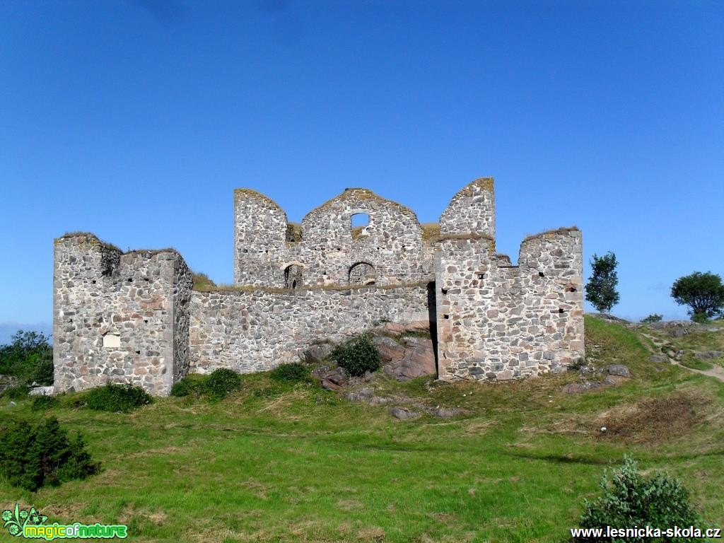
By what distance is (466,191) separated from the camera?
1161 inches

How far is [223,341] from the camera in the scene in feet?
77.6

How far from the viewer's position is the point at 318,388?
2064 cm

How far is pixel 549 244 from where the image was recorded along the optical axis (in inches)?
803

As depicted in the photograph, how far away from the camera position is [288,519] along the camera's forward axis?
1033 centimetres

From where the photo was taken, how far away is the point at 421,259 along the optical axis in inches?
1195

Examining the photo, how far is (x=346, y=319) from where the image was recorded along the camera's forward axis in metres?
23.8

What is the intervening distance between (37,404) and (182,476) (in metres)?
10.2

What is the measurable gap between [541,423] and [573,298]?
19.1 feet

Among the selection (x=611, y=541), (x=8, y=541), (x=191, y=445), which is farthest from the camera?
(x=191, y=445)

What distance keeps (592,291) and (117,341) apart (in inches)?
1356

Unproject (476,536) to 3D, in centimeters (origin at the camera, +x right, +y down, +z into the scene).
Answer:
(181, 418, 937)

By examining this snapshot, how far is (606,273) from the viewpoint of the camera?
44062 millimetres

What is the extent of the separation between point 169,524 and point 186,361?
13.5 m

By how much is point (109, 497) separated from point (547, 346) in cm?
1430

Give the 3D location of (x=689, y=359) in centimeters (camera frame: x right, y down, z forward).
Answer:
(1177, 317, 2139)

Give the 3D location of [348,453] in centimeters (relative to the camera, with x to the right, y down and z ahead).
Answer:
(-33, 439, 1434)

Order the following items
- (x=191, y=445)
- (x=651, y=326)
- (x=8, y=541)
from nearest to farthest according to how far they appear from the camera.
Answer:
(x=8, y=541) < (x=191, y=445) < (x=651, y=326)

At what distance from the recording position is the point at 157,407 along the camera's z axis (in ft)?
65.8

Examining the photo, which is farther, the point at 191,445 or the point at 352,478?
the point at 191,445

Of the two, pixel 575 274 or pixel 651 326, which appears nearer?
pixel 575 274

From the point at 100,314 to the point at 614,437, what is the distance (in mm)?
17570
